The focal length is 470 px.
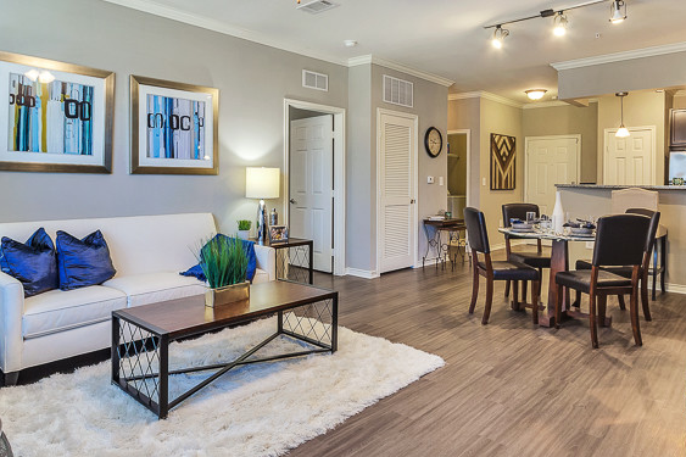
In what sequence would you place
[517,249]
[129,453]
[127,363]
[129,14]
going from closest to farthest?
[129,453]
[127,363]
[129,14]
[517,249]

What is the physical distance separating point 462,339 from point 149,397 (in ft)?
7.26

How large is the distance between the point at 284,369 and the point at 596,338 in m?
2.27

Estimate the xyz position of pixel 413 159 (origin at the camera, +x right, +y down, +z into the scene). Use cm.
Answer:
(100, -98, 652)

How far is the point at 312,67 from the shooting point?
5.50m

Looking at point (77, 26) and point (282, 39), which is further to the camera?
point (282, 39)

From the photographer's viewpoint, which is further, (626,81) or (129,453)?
(626,81)

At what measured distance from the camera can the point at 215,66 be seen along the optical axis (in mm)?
4566

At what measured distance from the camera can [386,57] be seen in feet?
18.8

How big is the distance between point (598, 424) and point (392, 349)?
135 cm

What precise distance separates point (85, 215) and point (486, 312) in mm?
3380

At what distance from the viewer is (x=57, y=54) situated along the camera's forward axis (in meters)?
3.61

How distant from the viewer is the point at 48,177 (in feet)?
12.0

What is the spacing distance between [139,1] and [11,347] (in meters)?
2.85

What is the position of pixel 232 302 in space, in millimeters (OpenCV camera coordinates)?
(-661, 440, 2897)

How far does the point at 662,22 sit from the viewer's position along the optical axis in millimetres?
4242

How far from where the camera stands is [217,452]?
7.06 feet

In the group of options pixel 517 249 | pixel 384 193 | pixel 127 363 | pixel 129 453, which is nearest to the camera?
pixel 129 453

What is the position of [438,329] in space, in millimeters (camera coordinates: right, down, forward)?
(782, 818, 3890)

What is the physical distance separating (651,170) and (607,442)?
595cm

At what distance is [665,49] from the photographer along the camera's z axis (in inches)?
195

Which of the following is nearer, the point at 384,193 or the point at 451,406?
the point at 451,406

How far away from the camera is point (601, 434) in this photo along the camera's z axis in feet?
7.57
